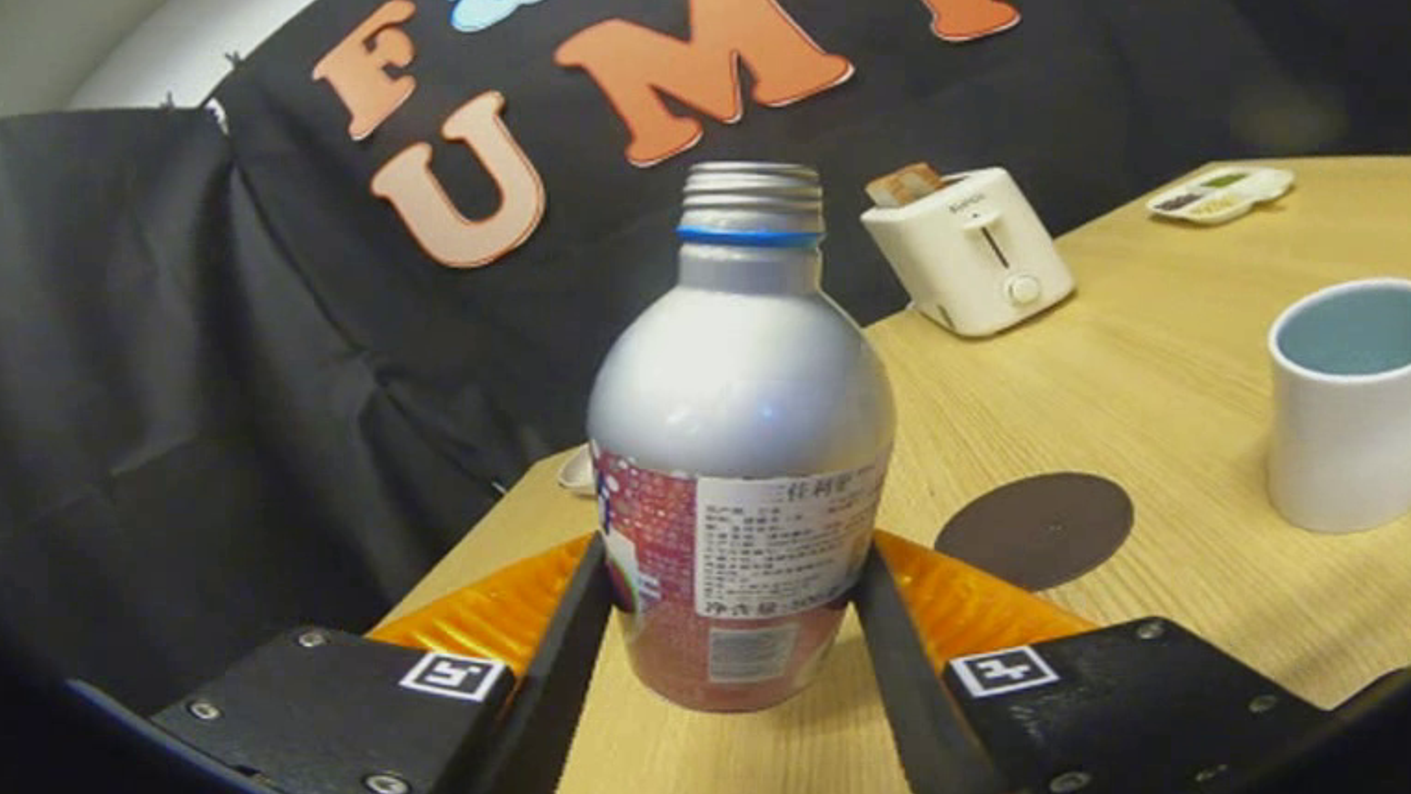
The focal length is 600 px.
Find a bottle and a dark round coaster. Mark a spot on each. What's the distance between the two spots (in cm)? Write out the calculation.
Bottle: at (743, 396), depth ≈ 9.9 cm
Dark round coaster: at (1038, 530), depth ≈ 25.9 cm
Difference in the image plane ≈ 19.1 cm
Depth difference = 25.9 - 9.9 = 16.0 cm
Straight-line distance = sqrt(difference in the image plane^2 + depth difference^2) = sqrt(19.1^2 + 16.0^2) = 24.9 cm
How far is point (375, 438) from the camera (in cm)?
95.3
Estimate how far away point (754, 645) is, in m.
0.114
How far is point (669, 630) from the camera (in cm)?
11.7
